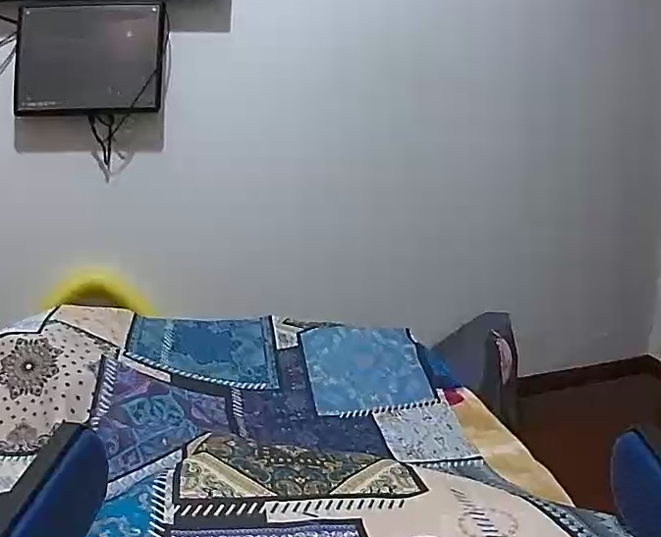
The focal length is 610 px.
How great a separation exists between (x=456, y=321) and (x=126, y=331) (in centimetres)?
124.3

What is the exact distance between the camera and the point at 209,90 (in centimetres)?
156.7

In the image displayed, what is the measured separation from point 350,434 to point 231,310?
926 mm

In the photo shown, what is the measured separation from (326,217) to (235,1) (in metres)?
0.670

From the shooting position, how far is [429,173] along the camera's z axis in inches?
70.87

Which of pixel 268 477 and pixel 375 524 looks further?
pixel 268 477

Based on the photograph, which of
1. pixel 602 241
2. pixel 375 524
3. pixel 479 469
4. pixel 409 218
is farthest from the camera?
pixel 602 241

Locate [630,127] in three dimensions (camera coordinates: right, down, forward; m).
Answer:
(1.099, -0.520, 1.989)

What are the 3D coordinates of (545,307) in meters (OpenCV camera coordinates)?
(0.763, 0.141, 2.053)

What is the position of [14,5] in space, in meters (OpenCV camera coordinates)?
(-0.859, -0.699, 1.354)

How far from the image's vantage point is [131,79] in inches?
56.36

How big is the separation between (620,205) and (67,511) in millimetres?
2269

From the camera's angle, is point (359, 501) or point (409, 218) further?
point (409, 218)

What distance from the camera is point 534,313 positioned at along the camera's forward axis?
204.2 cm

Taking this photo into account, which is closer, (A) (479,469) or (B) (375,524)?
(B) (375,524)

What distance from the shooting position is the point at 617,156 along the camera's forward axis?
78.70 inches

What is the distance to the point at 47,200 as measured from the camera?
1.508 m

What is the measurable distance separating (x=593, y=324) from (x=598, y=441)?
20.27 inches

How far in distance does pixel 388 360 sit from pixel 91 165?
1001 mm

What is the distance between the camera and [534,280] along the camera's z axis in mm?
2009

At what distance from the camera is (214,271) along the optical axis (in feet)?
5.531

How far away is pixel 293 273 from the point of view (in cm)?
175.4

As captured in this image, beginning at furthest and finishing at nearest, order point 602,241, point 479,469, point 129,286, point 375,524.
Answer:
point 602,241, point 129,286, point 479,469, point 375,524
